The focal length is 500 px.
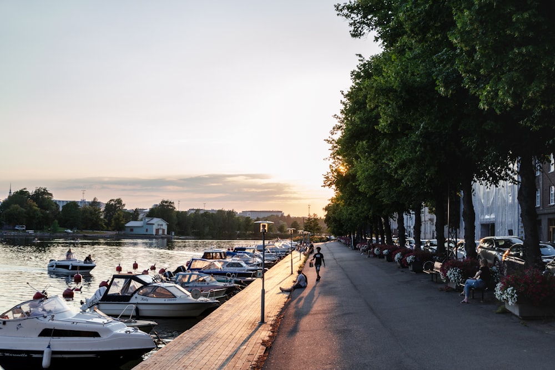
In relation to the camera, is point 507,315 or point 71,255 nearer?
point 507,315

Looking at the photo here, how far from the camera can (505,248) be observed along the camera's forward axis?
87.2ft

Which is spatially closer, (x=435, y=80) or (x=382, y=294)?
(x=435, y=80)

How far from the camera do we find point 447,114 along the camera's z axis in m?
17.9

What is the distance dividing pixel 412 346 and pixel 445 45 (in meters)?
10.3

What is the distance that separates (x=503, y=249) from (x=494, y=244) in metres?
1.15

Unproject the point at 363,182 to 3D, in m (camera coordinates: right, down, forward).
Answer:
(5.69, -0.15, 32.94)

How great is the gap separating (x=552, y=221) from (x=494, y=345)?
41241 mm

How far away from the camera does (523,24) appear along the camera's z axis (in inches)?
440

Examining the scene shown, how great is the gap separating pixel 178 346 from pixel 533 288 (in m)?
9.47

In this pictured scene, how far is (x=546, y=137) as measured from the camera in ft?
54.3

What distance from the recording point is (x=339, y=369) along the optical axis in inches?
392

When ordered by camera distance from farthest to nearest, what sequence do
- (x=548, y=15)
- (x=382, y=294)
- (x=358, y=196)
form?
(x=358, y=196)
(x=382, y=294)
(x=548, y=15)

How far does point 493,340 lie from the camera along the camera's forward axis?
11.5 metres

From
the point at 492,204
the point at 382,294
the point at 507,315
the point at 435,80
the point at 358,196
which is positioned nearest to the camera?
the point at 507,315

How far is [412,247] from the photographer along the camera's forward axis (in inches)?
2000

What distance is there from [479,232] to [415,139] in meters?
57.5

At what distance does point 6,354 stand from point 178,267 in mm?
32628

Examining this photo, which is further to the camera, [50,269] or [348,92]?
[50,269]

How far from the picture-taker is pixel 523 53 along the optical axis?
1152 cm

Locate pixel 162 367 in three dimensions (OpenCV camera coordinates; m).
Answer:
(-2.43, 3.87, 10.59)

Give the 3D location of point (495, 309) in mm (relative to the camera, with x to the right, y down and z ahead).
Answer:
(6730, 3848, 15406)

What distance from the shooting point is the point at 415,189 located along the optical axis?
94.2ft
